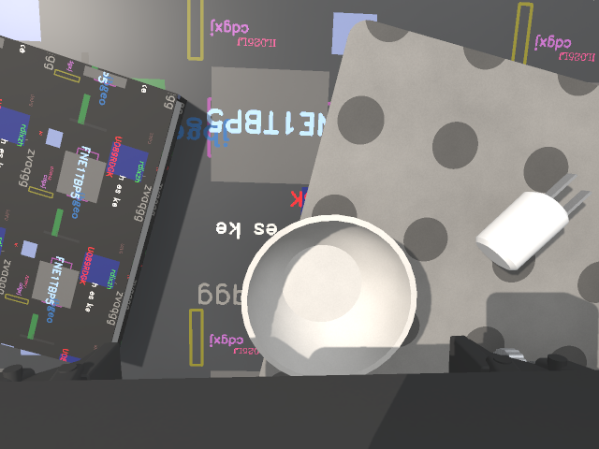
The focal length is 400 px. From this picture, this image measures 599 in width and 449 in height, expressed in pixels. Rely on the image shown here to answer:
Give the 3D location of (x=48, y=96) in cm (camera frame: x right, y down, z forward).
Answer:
(-12.1, -6.1, 18.5)

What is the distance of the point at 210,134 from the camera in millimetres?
216

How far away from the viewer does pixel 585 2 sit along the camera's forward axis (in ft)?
0.72

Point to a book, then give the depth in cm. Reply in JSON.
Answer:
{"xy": [19, 186], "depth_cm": 19.1}

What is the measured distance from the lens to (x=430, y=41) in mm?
217

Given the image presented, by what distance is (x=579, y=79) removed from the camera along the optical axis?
0.23 m

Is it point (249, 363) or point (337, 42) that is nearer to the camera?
point (337, 42)

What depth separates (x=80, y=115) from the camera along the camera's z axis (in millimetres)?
188

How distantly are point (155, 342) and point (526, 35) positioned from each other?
271mm

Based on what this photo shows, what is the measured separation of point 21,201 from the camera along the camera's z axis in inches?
7.55

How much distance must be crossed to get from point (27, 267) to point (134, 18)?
140 millimetres

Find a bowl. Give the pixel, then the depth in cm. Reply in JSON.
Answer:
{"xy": [328, 297], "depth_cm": 23.2}

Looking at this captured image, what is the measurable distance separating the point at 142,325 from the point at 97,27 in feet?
0.54

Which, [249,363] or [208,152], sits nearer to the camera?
[208,152]

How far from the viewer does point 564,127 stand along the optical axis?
0.758ft

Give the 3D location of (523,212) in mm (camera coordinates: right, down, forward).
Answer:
(118, -6, 215)

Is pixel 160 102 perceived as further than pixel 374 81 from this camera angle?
No

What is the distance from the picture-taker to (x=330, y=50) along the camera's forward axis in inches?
8.42

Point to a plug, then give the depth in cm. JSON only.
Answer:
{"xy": [527, 225], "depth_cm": 21.1}

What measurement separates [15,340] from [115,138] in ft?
0.39
